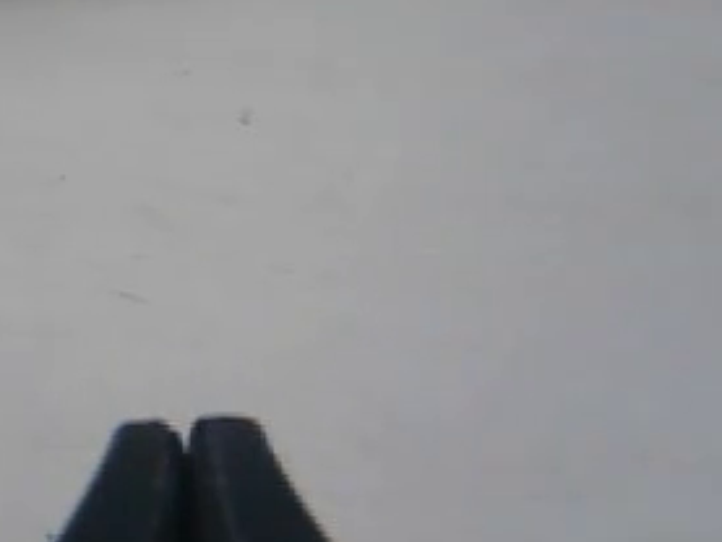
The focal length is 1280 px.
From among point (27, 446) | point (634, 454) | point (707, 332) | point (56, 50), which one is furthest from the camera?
point (56, 50)

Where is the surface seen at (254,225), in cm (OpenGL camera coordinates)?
(-3.9, 1.7, -47.3)

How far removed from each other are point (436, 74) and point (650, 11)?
4.45 inches

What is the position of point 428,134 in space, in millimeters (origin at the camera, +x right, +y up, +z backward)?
(27, 55, -518)

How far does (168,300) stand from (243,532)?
0.355 meters

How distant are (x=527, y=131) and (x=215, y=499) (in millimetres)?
441

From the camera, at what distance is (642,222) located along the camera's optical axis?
50.2 centimetres

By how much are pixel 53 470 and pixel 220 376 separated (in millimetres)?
64

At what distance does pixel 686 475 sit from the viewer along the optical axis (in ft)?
1.416

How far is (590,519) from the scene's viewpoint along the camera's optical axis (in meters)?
0.415

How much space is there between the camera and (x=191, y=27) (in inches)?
21.40

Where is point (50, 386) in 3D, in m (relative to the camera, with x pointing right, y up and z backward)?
(-0.101, -0.038, -0.414)

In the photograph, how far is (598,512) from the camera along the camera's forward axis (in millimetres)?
417

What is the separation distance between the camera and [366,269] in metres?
0.467

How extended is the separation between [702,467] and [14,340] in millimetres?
225

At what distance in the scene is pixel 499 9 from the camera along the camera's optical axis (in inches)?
22.82

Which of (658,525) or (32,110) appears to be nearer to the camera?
(658,525)

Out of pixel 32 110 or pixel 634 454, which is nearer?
pixel 634 454

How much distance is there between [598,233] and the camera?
496 millimetres

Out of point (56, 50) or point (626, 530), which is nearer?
point (626, 530)

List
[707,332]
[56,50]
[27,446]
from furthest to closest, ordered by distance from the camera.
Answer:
[56,50]
[707,332]
[27,446]

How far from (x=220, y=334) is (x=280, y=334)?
0.81 inches

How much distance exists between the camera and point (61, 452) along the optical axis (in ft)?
1.310
